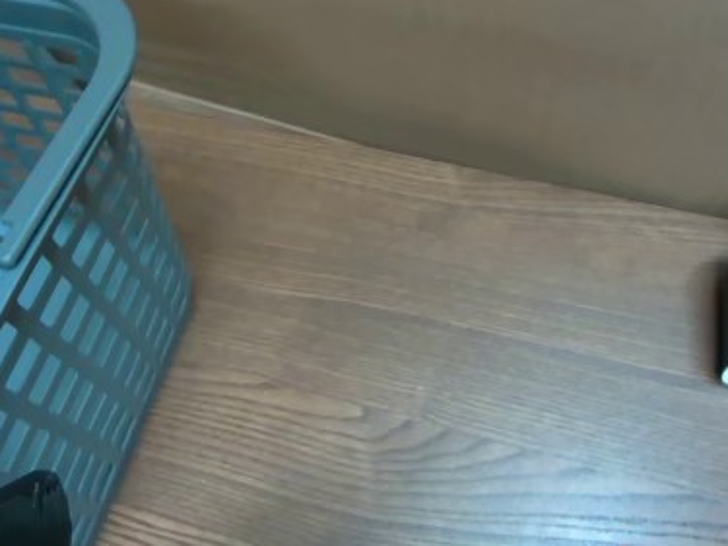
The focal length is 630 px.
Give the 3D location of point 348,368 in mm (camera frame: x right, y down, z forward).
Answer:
(-12, 80, 533)

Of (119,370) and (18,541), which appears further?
(119,370)

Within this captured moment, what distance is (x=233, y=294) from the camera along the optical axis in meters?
0.572

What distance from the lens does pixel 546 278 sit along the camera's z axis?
55.9 cm

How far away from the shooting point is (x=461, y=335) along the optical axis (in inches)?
21.26

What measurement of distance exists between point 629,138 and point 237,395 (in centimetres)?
40.0

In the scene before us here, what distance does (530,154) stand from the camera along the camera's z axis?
598 millimetres

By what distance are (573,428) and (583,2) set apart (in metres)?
0.321

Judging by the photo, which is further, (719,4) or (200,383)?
(200,383)

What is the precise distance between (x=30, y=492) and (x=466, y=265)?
0.505 meters

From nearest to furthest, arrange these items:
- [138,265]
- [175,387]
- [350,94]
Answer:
[138,265], [175,387], [350,94]

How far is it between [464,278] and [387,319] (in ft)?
0.262

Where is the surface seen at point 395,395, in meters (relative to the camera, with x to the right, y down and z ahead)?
(0.026, 0.101, 0.519)

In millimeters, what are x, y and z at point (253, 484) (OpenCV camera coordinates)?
(-86, 166, 494)

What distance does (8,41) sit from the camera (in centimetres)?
40.8

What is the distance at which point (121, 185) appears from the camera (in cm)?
38.0

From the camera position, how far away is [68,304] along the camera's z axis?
1.154ft

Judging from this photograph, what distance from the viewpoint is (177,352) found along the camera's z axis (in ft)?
1.805

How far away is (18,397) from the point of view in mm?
327

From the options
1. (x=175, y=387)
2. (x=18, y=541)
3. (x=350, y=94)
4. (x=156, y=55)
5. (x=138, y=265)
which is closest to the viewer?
(x=18, y=541)

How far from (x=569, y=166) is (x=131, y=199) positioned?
0.396m

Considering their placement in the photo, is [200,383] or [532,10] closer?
[532,10]

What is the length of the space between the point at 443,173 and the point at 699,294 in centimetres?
25.9
